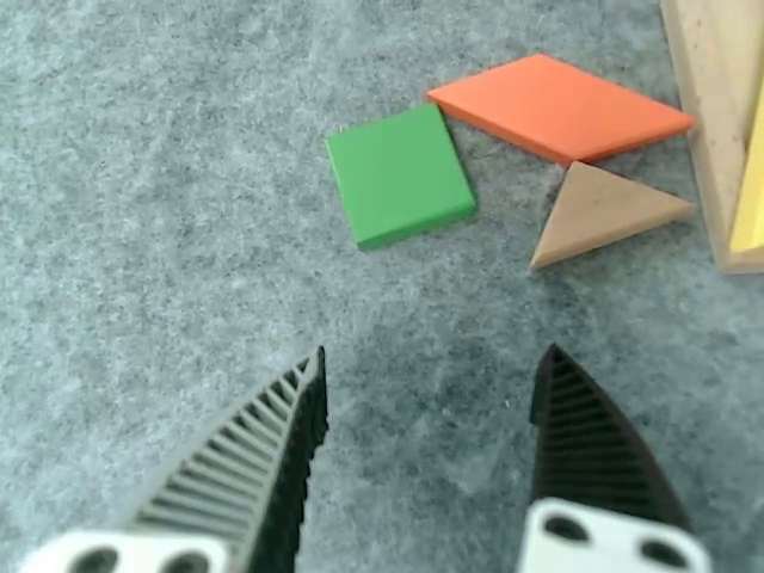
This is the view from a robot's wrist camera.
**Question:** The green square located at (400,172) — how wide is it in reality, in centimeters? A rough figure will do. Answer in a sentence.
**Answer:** A grasp on the green square located at (400,172) requires a jaw opening of about 3 centimeters.

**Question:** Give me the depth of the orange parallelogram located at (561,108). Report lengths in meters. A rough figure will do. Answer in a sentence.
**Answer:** The orange parallelogram located at (561,108) appears at a camera distance of 0.15 meters.

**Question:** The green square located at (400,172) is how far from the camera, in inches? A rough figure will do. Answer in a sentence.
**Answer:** The distance from the camera to the green square located at (400,172) is 6 inches.

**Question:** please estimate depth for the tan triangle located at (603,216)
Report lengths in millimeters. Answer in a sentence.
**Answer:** The distance between the lens and the tan triangle located at (603,216) is 137 millimeters.

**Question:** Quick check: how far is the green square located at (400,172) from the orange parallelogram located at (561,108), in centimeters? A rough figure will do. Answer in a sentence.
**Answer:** The Euclidean distance from the green square located at (400,172) to the orange parallelogram located at (561,108) measures 5 centimeters.

